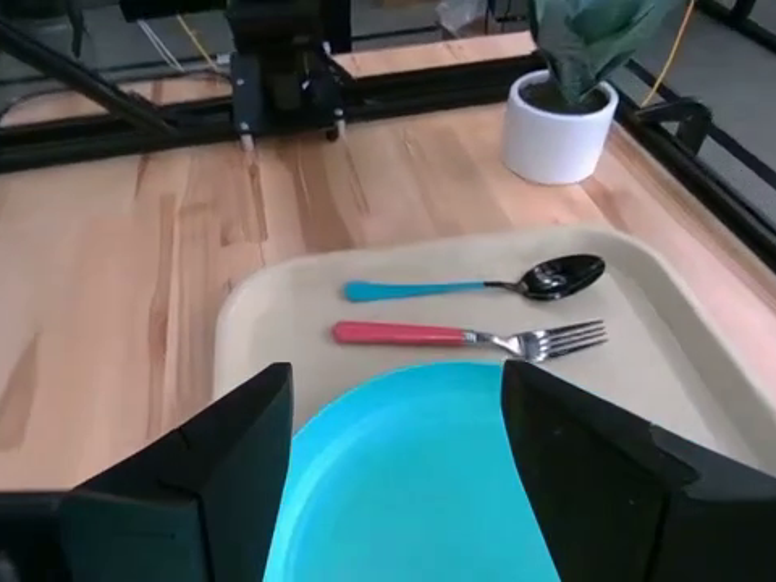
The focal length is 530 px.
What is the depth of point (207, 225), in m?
0.494
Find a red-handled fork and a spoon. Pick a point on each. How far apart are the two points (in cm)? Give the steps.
Red-handled fork: at (540, 345), depth ≈ 37.9 cm
Spoon: at (558, 277), depth ≈ 41.1 cm
Offset across the image ≈ 5.6 cm
Depth offset = 41.1 - 37.9 = 3.2 cm
Straight-line distance = √(offset across the image² + depth offset²) = √(5.6² + 3.2²) = 6.4 cm
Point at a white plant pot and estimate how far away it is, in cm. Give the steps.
Location: (555, 143)
Opposite edges: (507, 119), (605, 139)
Size in the image = √((605 - 507)² + (139 - 119)²) = 100 px
Real size ≈ 9.2 cm
Distance = focal length × real size / size in the image = 530 × 9.2 / 100 = 48.8 cm
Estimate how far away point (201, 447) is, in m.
0.068
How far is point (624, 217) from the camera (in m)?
0.476
